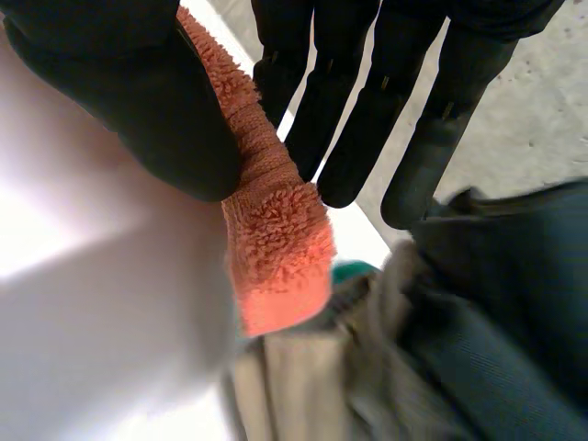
farther from viewpoint point (242, 43) vs point (195, 331) ... point (242, 43)
range to point (21, 185) ... 8 inches
depth at point (449, 426) ... 6 inches
point (585, 139) distance from viewpoint ... 18 inches
direct distance point (242, 43)–point (585, 139) ... 20 inches
point (338, 339) camera distance ... 7 inches
point (334, 386) range from camera ... 7 inches
